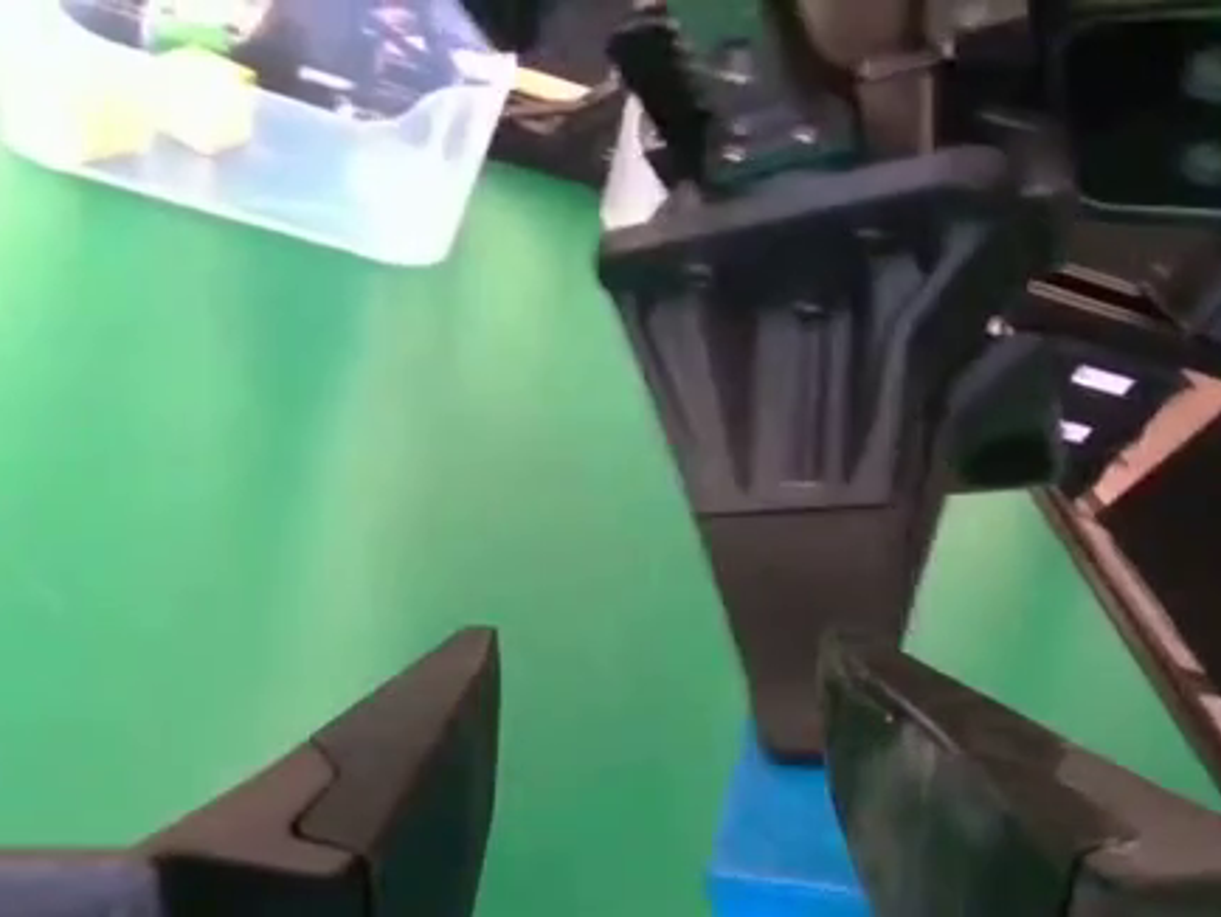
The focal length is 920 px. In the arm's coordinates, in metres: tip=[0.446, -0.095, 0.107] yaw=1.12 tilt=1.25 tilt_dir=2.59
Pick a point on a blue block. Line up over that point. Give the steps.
Blue block: at (786, 879)
Where the gripper would land: below the image
Error right in the image ≈ 0.019 m
Error up in the image ≈ -0.016 m, ignoring height (the point only appears above the landing spot because of the viewpoint)
Image right, in the arm's axes = (cos(yaw), sin(yaw)) = (cos(1.12), sin(1.12)) = (0.436, 0.900)
Image up, in the arm's axes = (-sin(yaw), cos(yaw)) = (-0.900, 0.436)
Move = error right · image right + error up · image up = 0.019 · (0.436, 0.900) + (-0.016) · (-0.900, 0.436) = (0.023, 0.010) m
New position = tip + move = (0.446, -0.095) + (0.023, 0.010) = (0.469, -0.085) m
Distance to move = √(0.023² + 0.010²) = 0.025 m
Lined up before moving (within 0.02 m)? 0.025 ≥ 0.02, so no
